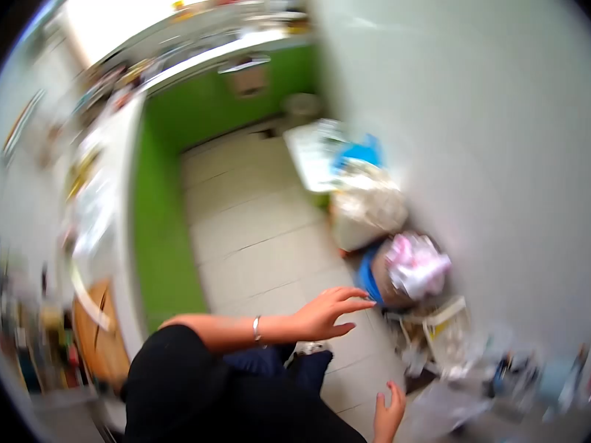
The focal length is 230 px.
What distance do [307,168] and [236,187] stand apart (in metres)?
0.669

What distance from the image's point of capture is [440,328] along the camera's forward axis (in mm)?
642

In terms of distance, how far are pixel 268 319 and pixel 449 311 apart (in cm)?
70.5

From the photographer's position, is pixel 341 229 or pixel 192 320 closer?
pixel 192 320

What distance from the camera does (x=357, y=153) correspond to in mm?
1025

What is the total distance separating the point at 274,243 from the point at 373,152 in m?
0.797

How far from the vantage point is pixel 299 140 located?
1.252 metres

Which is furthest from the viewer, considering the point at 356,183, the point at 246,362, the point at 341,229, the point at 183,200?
the point at 183,200

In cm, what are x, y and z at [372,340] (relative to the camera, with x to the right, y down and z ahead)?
(42.3, 66.7, 109.0)

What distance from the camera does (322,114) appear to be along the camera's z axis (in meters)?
1.401

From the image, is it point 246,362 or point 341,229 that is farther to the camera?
point 341,229

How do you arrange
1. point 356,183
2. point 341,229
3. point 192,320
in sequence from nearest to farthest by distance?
point 192,320 → point 356,183 → point 341,229

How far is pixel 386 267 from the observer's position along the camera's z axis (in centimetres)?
73.6

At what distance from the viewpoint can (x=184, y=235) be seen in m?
1.385

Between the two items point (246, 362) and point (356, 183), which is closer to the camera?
point (246, 362)

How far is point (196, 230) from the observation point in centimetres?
142.8

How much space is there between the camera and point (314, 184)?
45.78 inches

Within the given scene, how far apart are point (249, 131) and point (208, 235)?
94.1cm

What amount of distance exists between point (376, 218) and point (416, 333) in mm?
593

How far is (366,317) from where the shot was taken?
45.47 inches

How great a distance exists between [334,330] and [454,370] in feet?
2.304

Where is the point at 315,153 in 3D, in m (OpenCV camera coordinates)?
(0.104, -0.367, 1.186)

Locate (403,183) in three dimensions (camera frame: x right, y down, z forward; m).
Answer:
(0.439, -0.160, 0.849)
